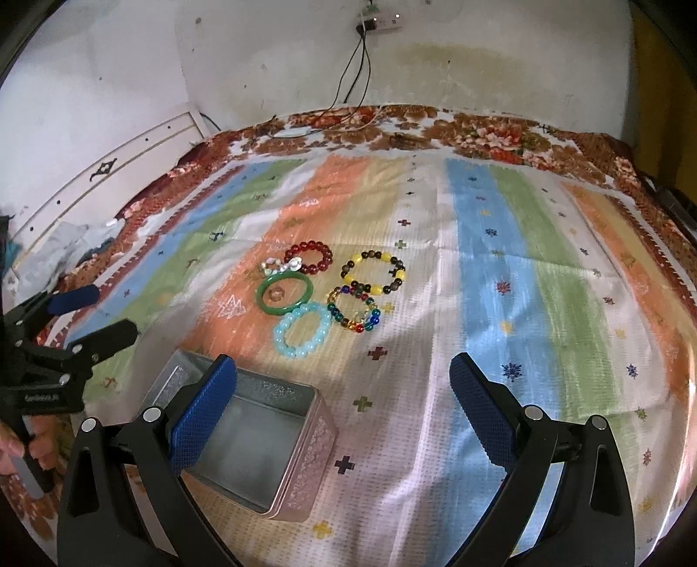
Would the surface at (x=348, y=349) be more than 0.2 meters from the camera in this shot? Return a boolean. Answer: True
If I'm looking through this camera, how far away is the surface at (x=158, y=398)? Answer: About 0.171 meters
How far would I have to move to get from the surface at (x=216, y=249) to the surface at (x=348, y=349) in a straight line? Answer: About 0.306 meters
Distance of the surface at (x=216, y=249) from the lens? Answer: About 0.424 meters
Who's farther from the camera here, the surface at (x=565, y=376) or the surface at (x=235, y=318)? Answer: The surface at (x=235, y=318)
